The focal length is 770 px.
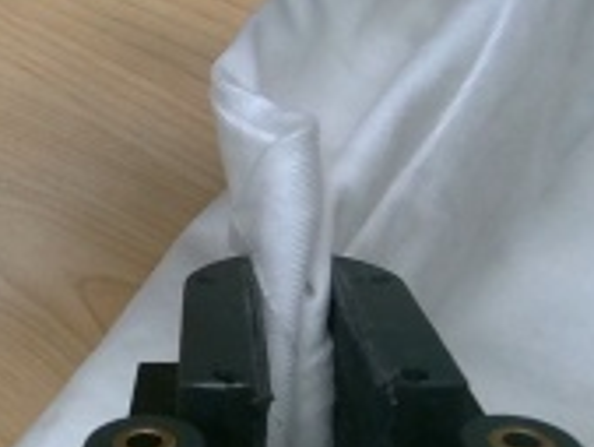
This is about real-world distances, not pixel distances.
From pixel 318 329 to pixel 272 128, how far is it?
1.39 inches

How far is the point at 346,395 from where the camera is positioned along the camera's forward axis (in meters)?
0.09

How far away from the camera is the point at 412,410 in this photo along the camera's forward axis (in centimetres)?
7.5

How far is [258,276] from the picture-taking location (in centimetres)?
10.6

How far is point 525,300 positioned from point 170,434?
0.16m

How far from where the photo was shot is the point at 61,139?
0.24m

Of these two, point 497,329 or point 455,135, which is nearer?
point 455,135

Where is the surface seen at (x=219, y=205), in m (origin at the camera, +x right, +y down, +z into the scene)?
(-0.023, -0.005, 0.228)

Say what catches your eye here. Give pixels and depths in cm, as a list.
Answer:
- white cloth (567, 286): 21.5 cm

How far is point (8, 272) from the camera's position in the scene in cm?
21.3

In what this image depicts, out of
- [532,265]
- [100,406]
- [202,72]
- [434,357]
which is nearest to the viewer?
[434,357]

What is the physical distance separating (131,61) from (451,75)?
146 mm

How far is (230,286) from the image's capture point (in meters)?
0.10

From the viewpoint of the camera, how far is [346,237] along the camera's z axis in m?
0.14

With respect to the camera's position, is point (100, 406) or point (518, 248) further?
point (518, 248)

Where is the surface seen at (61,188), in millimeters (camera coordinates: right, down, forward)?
(-73, -11, 231)

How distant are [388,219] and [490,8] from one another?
43 millimetres

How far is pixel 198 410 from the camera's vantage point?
0.245 ft
